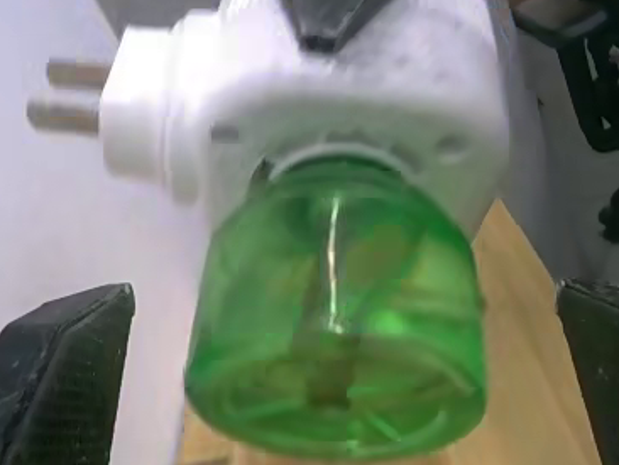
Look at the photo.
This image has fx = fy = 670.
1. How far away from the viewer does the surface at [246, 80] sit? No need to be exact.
The camera's distance to the surface at [246, 80] comes out to 9cm.
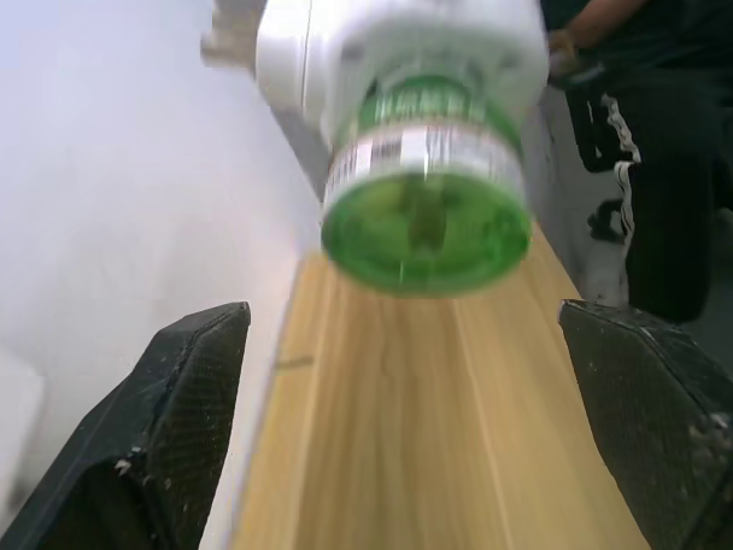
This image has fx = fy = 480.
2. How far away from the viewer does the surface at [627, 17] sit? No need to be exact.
The camera's distance to the surface at [627, 17] comes out to 87cm.
